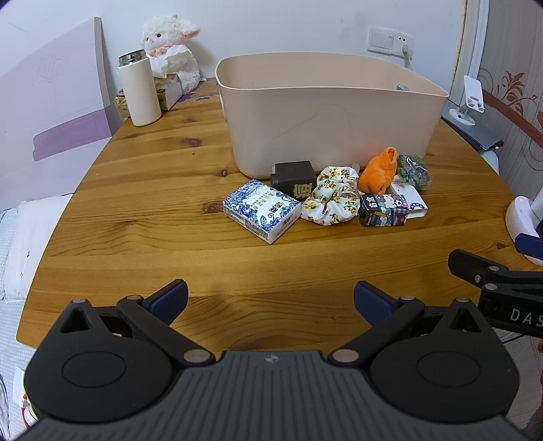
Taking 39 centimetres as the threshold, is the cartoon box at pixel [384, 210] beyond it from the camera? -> No.
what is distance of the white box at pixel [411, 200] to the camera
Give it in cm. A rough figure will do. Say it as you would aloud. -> Twenty-five centimetres.
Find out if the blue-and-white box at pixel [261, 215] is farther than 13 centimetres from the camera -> Yes.
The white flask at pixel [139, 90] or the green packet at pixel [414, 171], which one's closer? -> The green packet.
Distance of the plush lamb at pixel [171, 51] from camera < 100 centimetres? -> Yes.
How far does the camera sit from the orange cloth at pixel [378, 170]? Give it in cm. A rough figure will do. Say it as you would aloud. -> Twenty-six centimetres.
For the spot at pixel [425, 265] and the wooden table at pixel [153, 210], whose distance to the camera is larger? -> The wooden table at pixel [153, 210].
